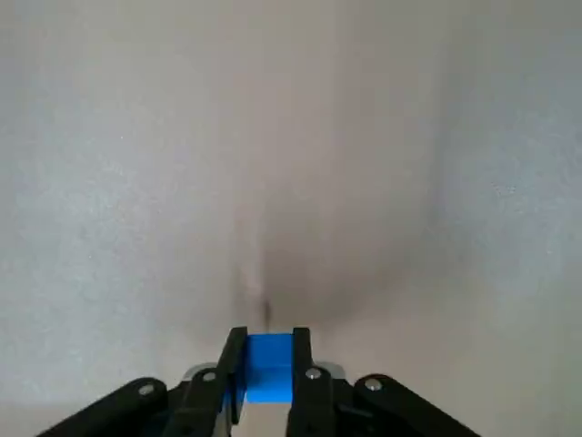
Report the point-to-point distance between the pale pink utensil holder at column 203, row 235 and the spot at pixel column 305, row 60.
I can't see the pale pink utensil holder here.
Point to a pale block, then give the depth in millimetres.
The camera can't see the pale block from here.
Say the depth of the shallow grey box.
I don't see the shallow grey box anywhere in the frame.
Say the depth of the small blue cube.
132 millimetres
